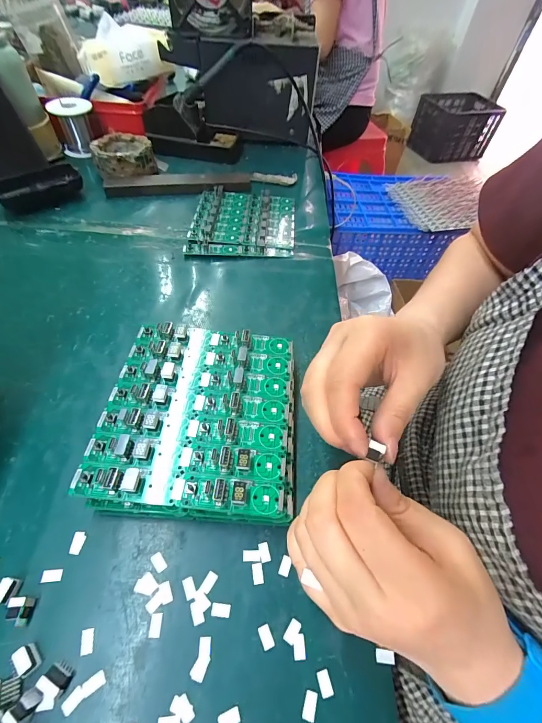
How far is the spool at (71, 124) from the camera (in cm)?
51.7
